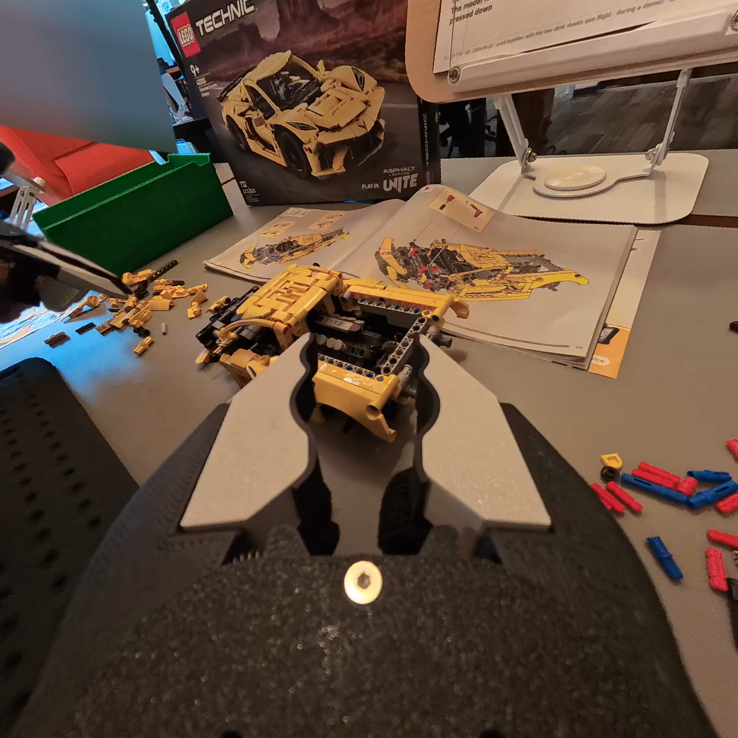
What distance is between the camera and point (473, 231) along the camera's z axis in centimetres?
33.4

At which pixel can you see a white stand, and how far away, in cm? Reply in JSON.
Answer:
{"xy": [599, 187], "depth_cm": 34.3}

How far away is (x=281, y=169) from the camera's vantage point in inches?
20.81

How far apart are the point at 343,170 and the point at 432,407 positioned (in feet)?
1.638

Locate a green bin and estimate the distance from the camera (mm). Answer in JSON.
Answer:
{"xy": [132, 215], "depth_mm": 501}

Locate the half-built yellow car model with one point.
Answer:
[319, 303]

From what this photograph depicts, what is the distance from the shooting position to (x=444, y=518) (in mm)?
69

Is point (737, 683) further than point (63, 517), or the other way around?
point (63, 517)

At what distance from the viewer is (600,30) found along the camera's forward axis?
229 mm

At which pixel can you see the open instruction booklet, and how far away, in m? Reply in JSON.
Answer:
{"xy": [499, 287], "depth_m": 0.281}

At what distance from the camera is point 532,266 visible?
11.52 inches

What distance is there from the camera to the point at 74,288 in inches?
14.08

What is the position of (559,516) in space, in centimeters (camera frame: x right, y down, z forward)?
(3.9, 3.0, 6.3)

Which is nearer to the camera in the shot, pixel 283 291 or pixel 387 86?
pixel 283 291

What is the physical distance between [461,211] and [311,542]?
353 mm

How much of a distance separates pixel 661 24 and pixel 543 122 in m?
2.391

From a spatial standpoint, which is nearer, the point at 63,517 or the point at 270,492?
the point at 270,492

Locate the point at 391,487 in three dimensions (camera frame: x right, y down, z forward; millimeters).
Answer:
(13, 72, 187)

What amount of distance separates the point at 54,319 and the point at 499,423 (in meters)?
0.661

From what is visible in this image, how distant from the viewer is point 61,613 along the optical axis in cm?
15.9

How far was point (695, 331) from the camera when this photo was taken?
0.680 ft
